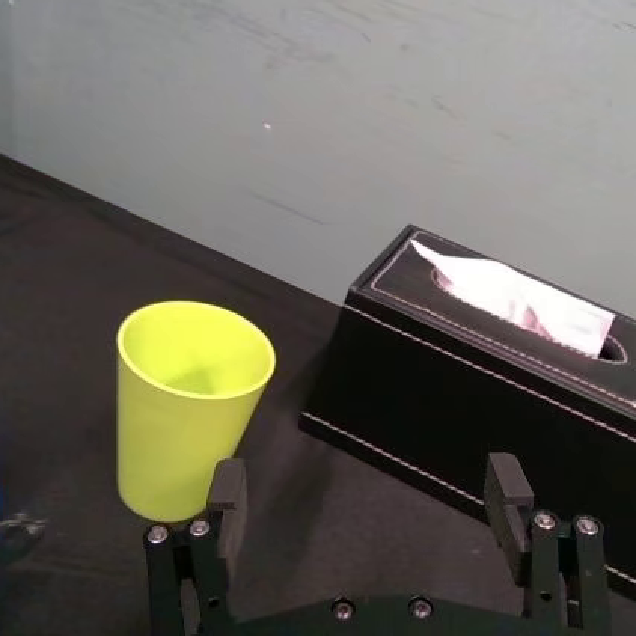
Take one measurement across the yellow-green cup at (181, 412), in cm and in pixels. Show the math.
Actual size ≈ 5.3 cm
Opposite edges: (118, 412), (252, 412)
Size in pixels = 252 − 118 = 134 px
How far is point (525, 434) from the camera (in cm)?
28.8
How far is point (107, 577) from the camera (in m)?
0.231
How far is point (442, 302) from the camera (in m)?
0.312
